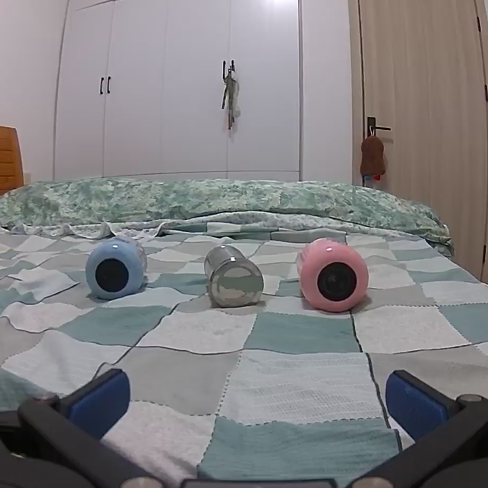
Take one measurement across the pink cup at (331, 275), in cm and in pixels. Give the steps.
True size ≈ 7.7 cm
Edges: (299, 275), (368, 275)
Size in pixels = 368 − 299 = 69 px
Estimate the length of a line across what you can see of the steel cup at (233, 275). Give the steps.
True size ≈ 6.0 cm
Edges: (207, 279), (260, 271)
Size in pixels = √((260 − 207)² + (279 − 271)²) = 54 px
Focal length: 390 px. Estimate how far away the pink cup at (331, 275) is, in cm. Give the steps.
Depth = focal length × true size ÷ size in pixels = 390 × 7.7 ÷ 69 = 43.5 cm
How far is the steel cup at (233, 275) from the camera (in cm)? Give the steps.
Depth = focal length × true size ÷ size in pixels = 390 × 6.0 ÷ 54 = 43.3 cm
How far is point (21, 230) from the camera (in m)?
1.025
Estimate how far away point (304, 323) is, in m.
0.383
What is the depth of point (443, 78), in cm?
188.5
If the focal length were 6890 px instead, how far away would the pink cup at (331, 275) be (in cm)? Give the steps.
Depth = focal length × true size ÷ size in pixels = 6890 × 7.7 ÷ 69 = 768.9 cm
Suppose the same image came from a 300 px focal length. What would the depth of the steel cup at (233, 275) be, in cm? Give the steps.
Depth = focal length × true size ÷ size in pixels = 300 × 6.0 ÷ 54 = 33.3 cm
